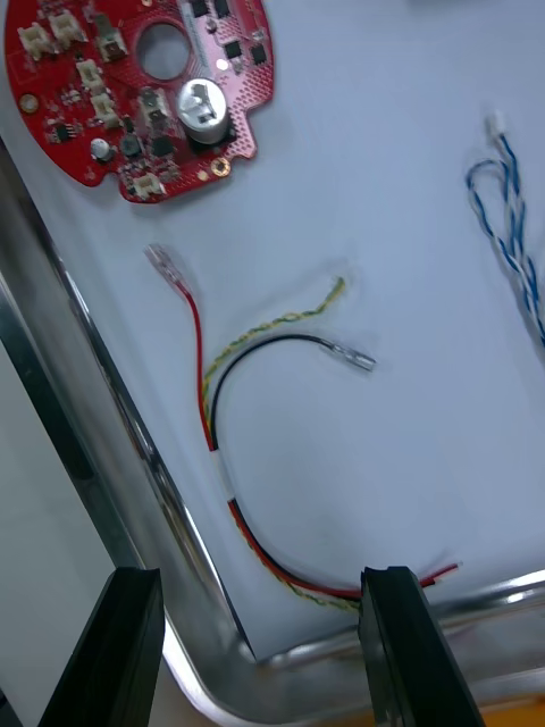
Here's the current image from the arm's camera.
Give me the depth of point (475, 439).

174 mm.

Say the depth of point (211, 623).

196 mm.

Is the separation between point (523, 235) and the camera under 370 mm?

Yes.

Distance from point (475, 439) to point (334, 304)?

76 mm.

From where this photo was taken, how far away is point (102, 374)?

180 mm.

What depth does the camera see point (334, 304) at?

169 mm.

